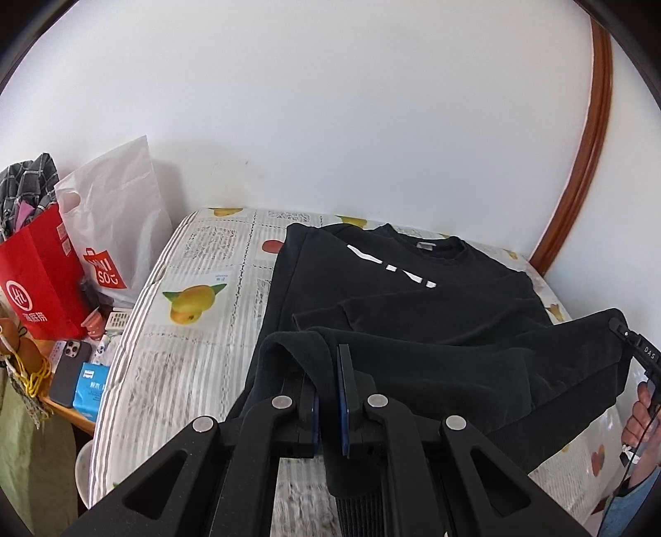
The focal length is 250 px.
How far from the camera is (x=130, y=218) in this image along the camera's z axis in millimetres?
328

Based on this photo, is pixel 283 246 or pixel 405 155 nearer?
pixel 283 246

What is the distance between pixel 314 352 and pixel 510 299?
414mm

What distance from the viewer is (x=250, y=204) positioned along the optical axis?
46.1 cm

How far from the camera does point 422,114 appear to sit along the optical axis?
14.39 inches

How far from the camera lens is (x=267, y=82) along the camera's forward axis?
30.9cm

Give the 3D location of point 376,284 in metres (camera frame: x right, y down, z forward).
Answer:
(0.067, -0.003, 0.332)

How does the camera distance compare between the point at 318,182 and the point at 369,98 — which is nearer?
the point at 369,98

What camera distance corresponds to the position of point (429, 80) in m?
0.317

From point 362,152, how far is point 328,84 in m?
0.143

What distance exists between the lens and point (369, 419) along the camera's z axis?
74 millimetres

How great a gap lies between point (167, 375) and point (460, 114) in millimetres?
621

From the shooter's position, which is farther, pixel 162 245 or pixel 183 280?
pixel 162 245

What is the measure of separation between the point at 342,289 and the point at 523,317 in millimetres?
310

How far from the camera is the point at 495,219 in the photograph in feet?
1.758

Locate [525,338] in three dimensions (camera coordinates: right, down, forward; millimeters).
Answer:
(292, 75, 282)

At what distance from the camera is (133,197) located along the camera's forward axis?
0.316 metres

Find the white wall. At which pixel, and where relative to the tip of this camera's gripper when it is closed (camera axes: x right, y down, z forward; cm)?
(331,124), offset (0.9, -31.7, 24.5)
